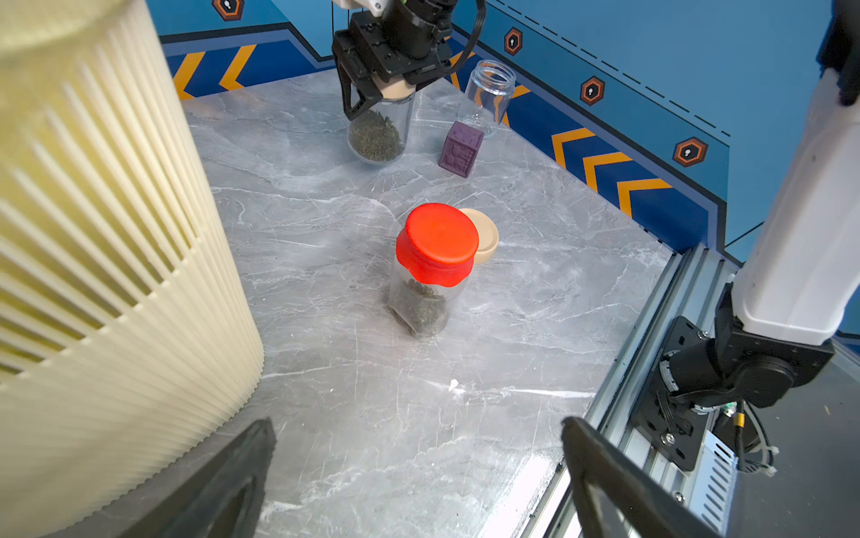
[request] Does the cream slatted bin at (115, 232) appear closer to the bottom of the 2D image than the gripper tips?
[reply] no
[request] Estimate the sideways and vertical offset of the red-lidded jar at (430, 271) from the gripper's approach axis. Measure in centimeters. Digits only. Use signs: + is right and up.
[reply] 0.8, -2.9
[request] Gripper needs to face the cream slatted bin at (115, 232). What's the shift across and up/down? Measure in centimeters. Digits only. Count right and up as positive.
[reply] -9.6, 5.4
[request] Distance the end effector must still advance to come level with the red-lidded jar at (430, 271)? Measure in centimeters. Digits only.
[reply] 15.6
